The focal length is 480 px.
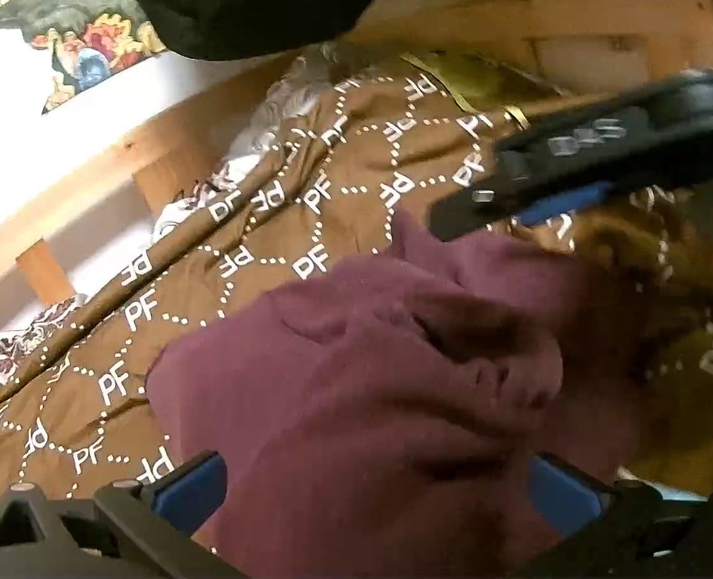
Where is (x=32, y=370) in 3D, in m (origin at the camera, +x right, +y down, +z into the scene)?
(-0.325, 0.071, 0.389)

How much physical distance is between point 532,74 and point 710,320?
15.56 inches

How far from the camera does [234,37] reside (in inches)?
15.90

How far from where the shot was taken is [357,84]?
47.6cm

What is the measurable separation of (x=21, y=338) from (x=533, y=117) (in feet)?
2.002

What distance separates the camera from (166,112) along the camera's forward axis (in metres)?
0.573

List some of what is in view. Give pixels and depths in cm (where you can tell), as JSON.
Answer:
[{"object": "brown patterned bedspread", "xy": [53, 407], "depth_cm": 34.8}, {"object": "small maroon garment", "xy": [373, 384]}, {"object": "wooden bed rail", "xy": [84, 173], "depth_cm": 52.2}]

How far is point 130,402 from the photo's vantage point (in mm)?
348

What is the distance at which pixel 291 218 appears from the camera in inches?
17.49

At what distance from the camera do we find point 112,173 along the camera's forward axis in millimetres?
546

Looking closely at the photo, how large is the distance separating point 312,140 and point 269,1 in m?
0.148

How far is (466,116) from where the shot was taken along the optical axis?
0.415 meters

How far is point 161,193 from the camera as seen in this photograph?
596mm

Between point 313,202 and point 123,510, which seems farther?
point 313,202

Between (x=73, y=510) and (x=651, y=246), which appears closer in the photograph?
(x=73, y=510)

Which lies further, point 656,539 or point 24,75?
point 24,75

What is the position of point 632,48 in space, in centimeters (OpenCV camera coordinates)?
(28.4, -26.5, 39.3)

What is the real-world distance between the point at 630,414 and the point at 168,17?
49.4 centimetres
